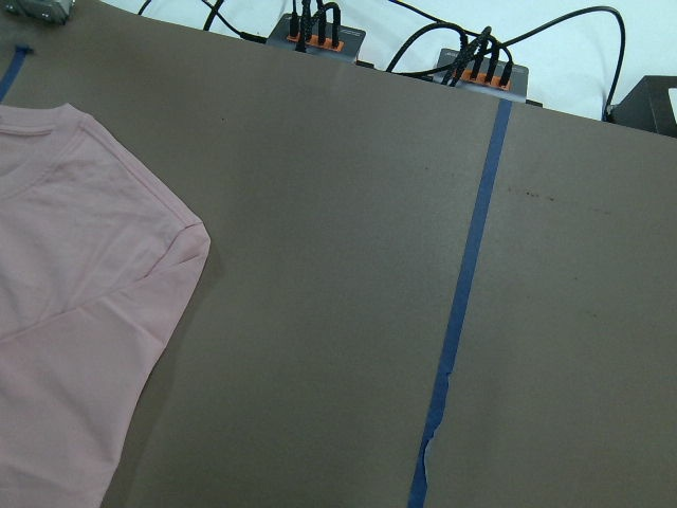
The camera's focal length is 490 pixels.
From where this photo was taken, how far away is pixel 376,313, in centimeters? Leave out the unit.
34.4
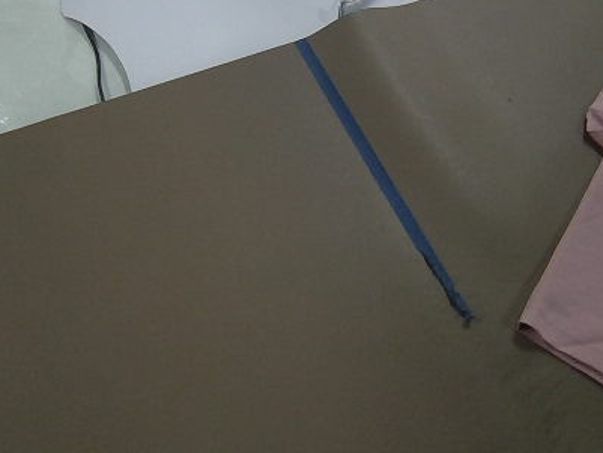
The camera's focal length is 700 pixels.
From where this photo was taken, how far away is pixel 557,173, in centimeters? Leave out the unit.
49.4
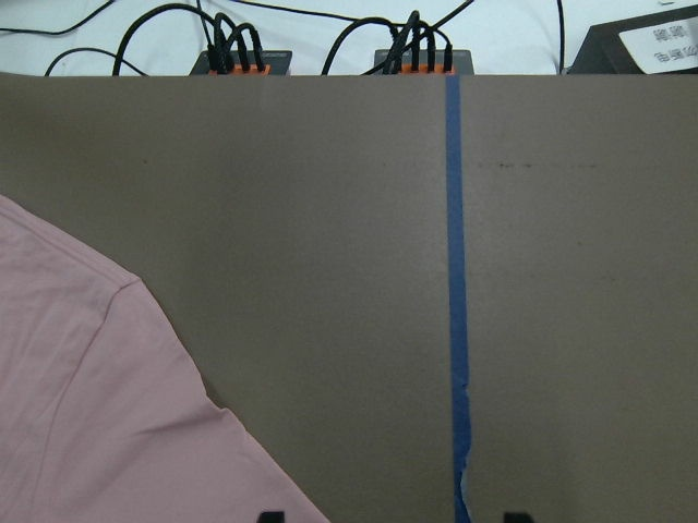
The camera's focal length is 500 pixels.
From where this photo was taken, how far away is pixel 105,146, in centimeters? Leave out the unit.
36.0
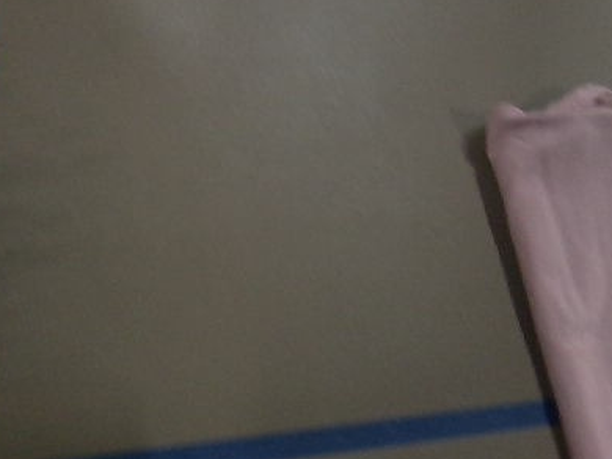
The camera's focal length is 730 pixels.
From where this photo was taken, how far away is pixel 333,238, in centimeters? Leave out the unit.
29.2
